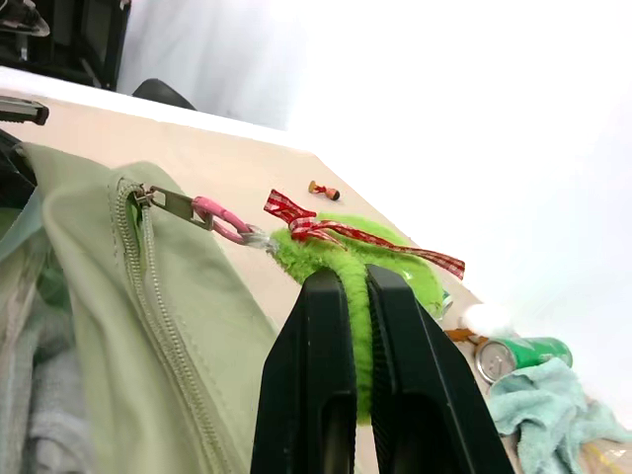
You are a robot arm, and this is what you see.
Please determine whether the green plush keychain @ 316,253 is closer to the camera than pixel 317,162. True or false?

True.

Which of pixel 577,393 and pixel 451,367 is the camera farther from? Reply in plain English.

It's pixel 577,393.

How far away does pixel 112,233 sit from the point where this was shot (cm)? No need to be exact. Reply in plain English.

Close to 17 cm.

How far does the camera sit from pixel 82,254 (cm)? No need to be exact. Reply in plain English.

Looks like 17 cm.

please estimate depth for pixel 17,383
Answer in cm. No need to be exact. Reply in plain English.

Depth: 18 cm.

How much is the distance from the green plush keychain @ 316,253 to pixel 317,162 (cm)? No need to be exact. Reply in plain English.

Just about 88 cm.

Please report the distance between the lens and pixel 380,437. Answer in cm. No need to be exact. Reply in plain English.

That's 7 cm.

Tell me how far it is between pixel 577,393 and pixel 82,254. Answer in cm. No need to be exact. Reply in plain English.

54 cm or so.

